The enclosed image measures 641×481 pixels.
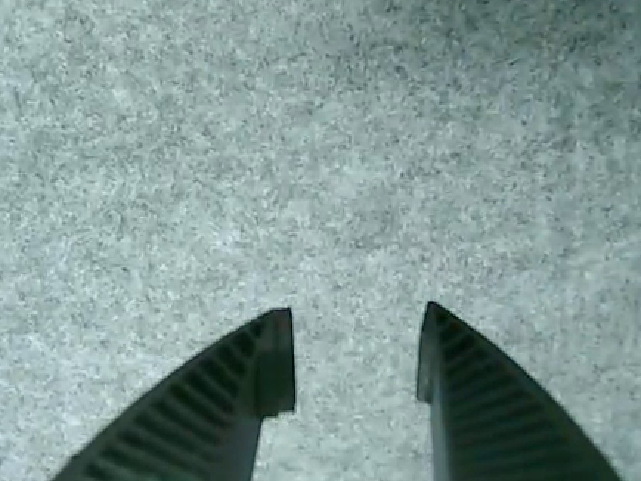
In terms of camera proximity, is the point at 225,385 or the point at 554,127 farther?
the point at 554,127

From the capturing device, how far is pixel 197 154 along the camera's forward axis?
216 mm

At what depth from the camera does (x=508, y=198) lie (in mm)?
208

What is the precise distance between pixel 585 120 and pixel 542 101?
0.047ft

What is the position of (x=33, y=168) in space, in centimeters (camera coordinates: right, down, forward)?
(-9.6, -2.4, 22.4)

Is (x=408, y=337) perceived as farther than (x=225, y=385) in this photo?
Yes

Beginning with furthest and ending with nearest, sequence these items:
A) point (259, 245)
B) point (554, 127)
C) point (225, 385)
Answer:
1. point (259, 245)
2. point (554, 127)
3. point (225, 385)

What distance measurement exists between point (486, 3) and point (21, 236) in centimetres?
17.1

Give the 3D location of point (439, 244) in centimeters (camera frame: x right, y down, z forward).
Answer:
(3.9, 0.1, 21.6)

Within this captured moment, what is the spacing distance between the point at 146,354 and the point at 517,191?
14.0cm

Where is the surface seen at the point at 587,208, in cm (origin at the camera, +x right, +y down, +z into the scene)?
(8.3, -1.0, 20.7)

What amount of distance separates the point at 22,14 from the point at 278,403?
6.16 inches

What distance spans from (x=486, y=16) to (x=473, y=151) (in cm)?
4.0

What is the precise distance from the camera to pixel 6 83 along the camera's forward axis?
215 millimetres

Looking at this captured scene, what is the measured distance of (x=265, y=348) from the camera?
11.9 centimetres

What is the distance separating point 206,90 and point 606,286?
143 millimetres

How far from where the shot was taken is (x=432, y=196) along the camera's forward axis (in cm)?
21.1

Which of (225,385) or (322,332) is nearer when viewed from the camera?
(225,385)

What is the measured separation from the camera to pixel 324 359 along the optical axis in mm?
235

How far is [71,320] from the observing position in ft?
0.791

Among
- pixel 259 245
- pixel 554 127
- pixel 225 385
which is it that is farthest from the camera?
pixel 259 245

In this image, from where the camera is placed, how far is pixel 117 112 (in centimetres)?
21.4

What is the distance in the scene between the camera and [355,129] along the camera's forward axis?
0.680ft
